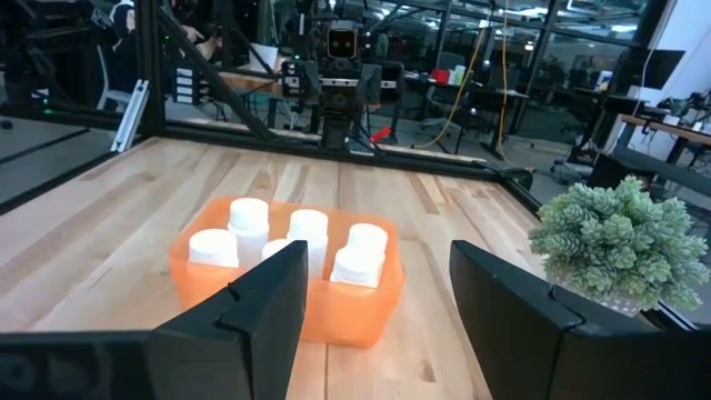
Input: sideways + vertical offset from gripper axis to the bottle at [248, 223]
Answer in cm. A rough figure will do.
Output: 11 left, then 9 down
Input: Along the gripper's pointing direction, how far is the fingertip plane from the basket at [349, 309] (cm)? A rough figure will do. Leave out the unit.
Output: 13
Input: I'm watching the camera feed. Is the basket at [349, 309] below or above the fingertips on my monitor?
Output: below
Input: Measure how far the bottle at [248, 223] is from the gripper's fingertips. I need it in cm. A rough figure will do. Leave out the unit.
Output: 26
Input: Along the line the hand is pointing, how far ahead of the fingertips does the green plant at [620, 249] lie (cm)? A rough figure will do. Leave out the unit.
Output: 20
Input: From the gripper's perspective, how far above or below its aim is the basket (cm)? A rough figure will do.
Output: 12 down
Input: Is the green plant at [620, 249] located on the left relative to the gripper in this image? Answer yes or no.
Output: no
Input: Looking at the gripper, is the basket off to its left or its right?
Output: left
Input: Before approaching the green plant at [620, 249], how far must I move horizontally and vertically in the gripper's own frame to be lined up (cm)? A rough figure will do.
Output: 24 right, then 10 down
